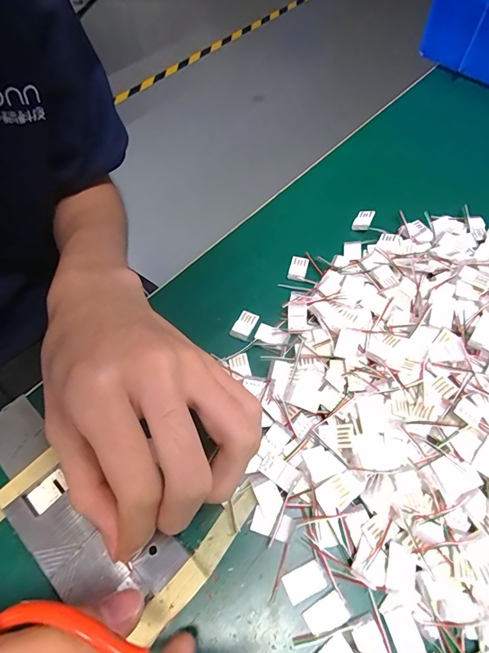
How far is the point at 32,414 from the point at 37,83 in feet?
0.733

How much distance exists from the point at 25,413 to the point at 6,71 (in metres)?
0.221

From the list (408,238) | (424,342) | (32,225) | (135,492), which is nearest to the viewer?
(135,492)

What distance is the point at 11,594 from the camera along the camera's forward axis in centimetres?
17.4

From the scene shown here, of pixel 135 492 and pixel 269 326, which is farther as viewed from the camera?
pixel 269 326

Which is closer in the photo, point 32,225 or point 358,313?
point 358,313

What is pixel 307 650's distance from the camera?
0.527 feet

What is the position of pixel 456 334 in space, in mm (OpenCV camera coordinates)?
(117, 4, 210)

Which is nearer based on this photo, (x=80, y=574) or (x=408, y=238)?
(x=80, y=574)

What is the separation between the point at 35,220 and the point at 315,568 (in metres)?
0.330

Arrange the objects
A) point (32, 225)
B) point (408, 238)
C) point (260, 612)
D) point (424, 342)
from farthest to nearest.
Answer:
point (32, 225) → point (408, 238) → point (424, 342) → point (260, 612)

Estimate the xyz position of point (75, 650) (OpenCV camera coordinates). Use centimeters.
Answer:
(-5.9, 11.3, 13.3)

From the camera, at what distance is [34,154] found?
292 millimetres

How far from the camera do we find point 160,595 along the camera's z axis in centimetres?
16.4

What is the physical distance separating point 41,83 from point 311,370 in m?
0.267

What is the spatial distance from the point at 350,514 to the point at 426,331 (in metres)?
0.106

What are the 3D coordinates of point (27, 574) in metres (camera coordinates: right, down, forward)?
(-0.102, 0.116, 0.179)

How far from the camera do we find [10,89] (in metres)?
0.256

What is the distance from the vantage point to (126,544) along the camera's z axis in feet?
0.506

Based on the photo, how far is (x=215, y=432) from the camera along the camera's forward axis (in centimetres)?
15.8

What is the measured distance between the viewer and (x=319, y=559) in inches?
6.91

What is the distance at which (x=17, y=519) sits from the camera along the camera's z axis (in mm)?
179

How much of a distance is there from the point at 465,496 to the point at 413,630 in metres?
0.060
